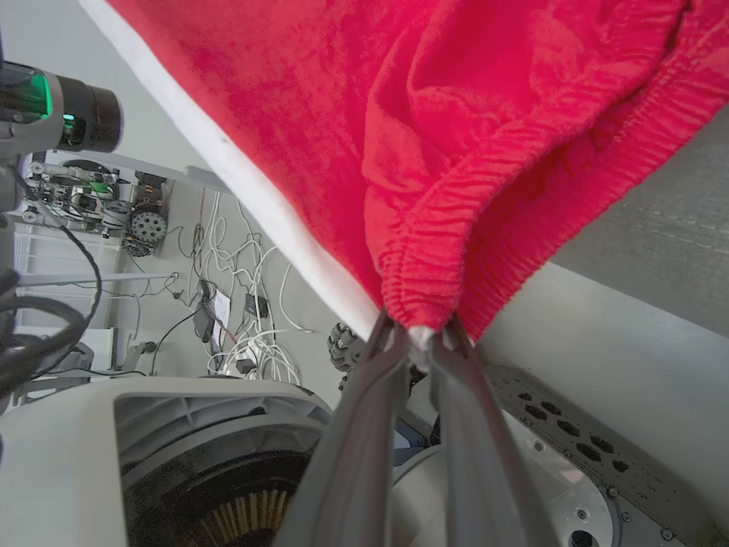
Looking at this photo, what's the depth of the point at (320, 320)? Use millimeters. 947 millimeters
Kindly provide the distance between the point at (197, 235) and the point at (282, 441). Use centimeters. 171.6 centimeters
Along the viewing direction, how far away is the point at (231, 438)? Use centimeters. 23.3 centimeters
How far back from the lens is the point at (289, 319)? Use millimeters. 1071 millimeters
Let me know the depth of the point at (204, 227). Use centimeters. 173.0 centimeters
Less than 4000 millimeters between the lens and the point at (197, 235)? Yes
